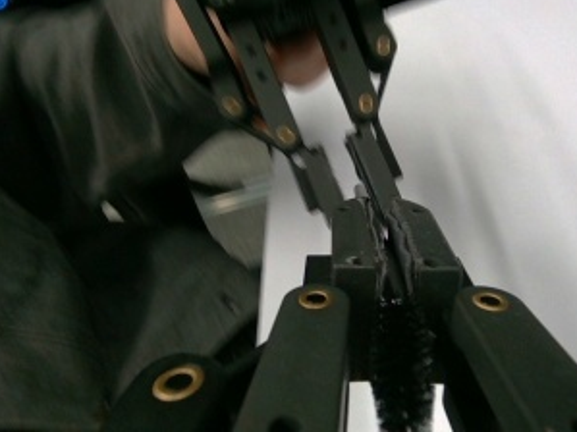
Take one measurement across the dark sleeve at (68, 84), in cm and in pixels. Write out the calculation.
Real size ≈ 14.7 cm
Endpoints: (56, 12), (88, 202)
Size in the image = √((88 - 56)² + (202 - 12)²) = 193 px
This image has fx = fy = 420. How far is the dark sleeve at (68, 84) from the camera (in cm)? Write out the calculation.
Depth = focal length · real size / size in the image = 420 · 14.7 / 193 = 32.0 cm
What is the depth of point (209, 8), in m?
0.162
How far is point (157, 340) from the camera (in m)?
0.312
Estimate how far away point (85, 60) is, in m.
0.272
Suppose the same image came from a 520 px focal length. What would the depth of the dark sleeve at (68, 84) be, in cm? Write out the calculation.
Depth = focal length · real size / size in the image = 520 · 14.7 / 193 = 39.6 cm
